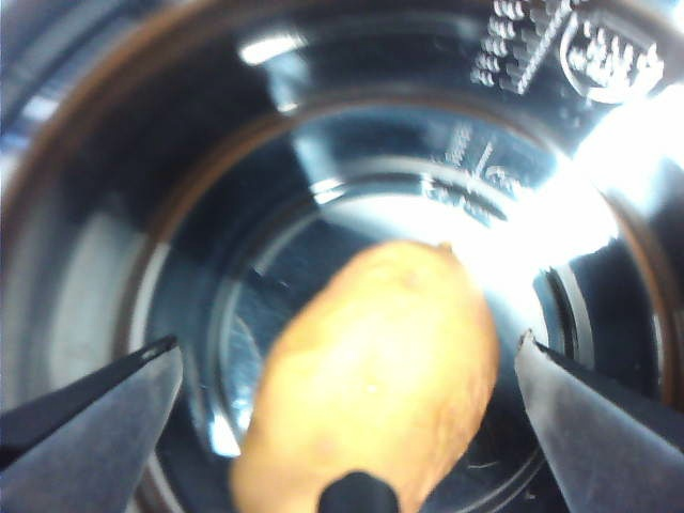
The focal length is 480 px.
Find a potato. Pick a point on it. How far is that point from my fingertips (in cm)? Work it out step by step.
Where the fingertips would meet: at (350, 348), depth ≈ 13.4 cm
Potato: at (369, 374), depth ≈ 11.5 cm
Forward = object depth - fingertip depth = 11.5 - 13.4 = -1.9 cm
Right of the fingertips ≈ 0.5 cm
Down from the fingertips ≈ 0.3 cm
Distance = √(forward² + right² + down²) = √((-1.9)² + 0.5² + 0.3²) = 2.0 cm
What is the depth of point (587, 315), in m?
0.165
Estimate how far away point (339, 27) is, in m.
0.139
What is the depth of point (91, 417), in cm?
8.2
